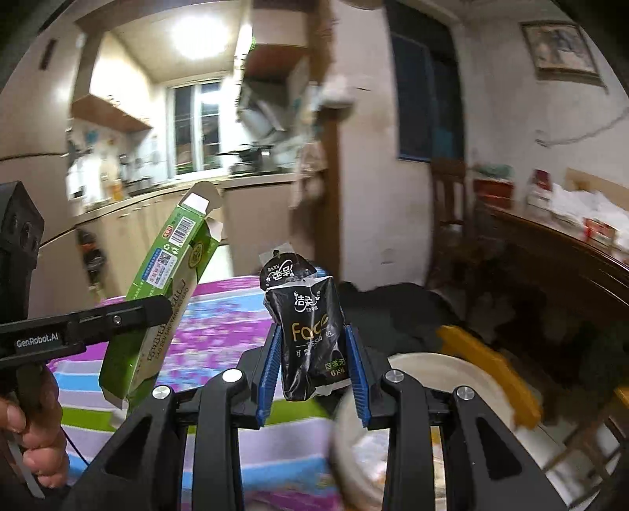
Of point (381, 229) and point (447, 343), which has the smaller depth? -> point (447, 343)
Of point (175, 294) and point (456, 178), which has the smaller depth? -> point (175, 294)
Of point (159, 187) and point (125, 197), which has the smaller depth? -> point (125, 197)
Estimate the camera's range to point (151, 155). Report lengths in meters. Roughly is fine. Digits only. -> 2.4
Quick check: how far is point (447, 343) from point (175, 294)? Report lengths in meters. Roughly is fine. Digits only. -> 0.5
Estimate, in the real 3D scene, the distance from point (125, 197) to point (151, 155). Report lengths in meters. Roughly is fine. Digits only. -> 0.8
